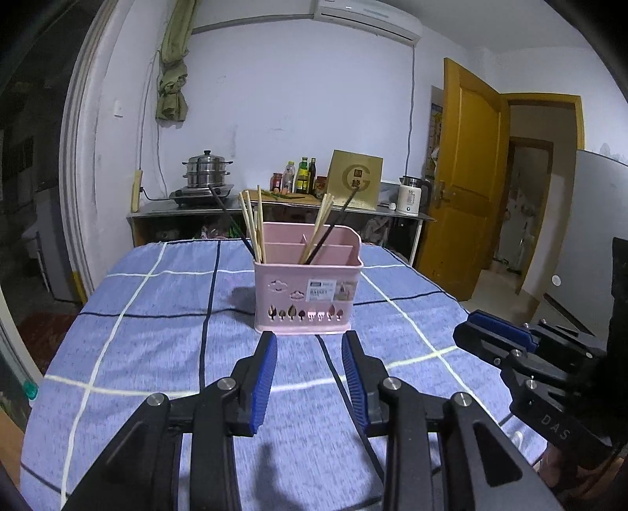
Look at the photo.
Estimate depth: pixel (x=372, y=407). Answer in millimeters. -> 69 millimeters.
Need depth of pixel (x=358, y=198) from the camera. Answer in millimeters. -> 1283 millimeters.
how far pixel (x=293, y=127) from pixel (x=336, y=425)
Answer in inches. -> 66.6 inches.
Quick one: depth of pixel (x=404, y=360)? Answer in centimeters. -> 30.9 centimeters.
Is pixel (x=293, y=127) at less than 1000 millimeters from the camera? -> No.
